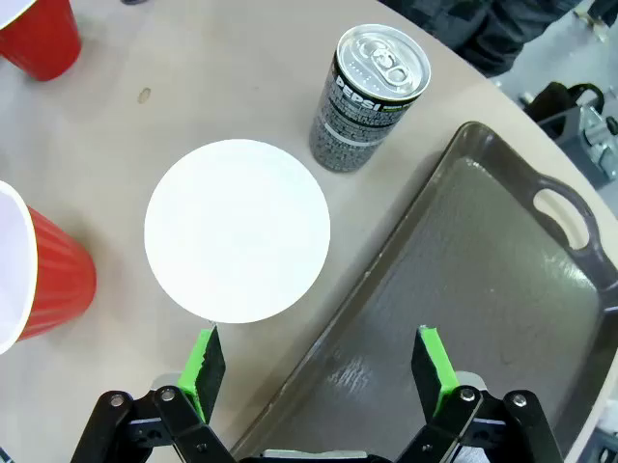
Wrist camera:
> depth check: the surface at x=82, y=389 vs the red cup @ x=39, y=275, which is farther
surface at x=82, y=389
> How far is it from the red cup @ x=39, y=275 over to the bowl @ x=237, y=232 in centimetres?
12.0
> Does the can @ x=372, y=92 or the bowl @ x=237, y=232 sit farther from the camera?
bowl
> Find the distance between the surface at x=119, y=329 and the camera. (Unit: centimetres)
23.2
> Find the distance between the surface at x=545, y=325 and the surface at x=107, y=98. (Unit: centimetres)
44.6
